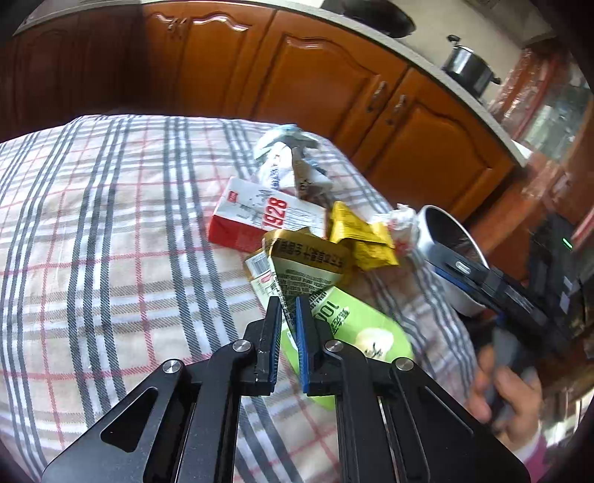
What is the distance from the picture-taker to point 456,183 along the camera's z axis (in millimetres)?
566

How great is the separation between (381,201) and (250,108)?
66.6 cm

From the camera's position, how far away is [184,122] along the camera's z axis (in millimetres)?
250

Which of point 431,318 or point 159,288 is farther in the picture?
point 431,318

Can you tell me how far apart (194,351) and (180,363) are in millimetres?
58

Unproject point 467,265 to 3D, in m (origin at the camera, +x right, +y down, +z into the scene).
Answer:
(0.140, 0.017, 0.136)

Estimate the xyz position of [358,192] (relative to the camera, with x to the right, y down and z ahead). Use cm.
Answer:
(9.3, -6.6, 28.1)

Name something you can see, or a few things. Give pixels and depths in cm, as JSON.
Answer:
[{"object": "yellow foil packet", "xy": [356, 230], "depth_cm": 16.4}, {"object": "gold-trimmed flattened wrapper", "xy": [308, 256], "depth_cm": 12.5}, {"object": "crumpled green-and-white plastic snack pouch", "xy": [345, 319], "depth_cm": 12.0}, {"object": "crumpled white-and-blue bag", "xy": [289, 167], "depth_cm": 17.5}, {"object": "plaid-cloth desk", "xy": [111, 237], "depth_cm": 13.2}]

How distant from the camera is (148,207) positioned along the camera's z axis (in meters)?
0.16

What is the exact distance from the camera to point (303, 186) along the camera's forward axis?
7.55 inches

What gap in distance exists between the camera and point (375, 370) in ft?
0.22

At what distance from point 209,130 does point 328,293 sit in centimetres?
24.9

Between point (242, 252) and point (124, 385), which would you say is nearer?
point (124, 385)

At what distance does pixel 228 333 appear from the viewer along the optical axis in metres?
0.13

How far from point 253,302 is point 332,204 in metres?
0.15

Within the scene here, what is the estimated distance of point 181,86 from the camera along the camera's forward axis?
0.75 m

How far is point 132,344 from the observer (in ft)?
0.33

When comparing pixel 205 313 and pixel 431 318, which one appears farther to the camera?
pixel 431 318
